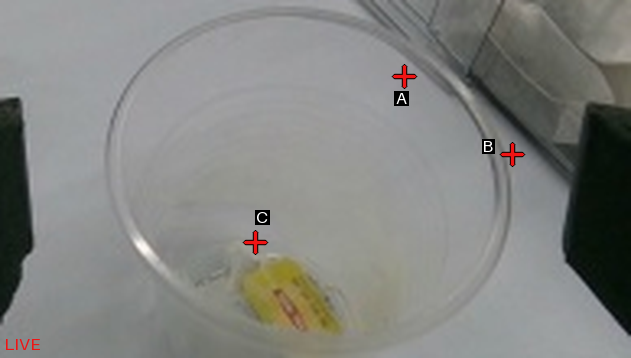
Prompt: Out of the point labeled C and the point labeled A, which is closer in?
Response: the point labeled A

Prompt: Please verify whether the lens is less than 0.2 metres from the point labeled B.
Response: no

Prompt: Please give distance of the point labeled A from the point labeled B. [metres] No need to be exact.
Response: 0.12 metres

